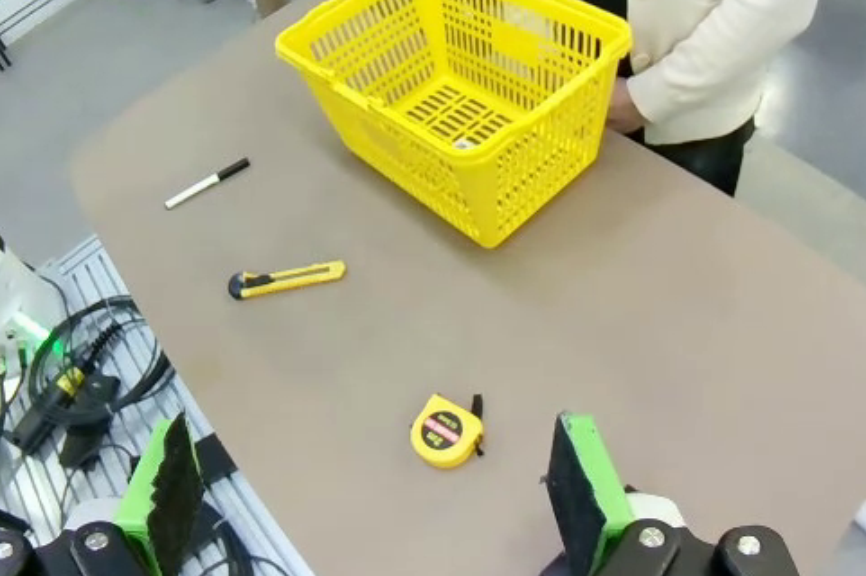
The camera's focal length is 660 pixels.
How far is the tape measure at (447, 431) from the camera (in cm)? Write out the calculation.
Physical size: about 6.6 cm
Endpoints: (411, 431), (483, 431)
Size in the image = 483 - 411 = 72 px
Distance from the camera = focal length * physical size / size in the image = 660 * 6.6 / 72 = 60.5 cm
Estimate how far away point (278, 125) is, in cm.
96.6
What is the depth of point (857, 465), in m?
0.45
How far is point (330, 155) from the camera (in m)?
0.89
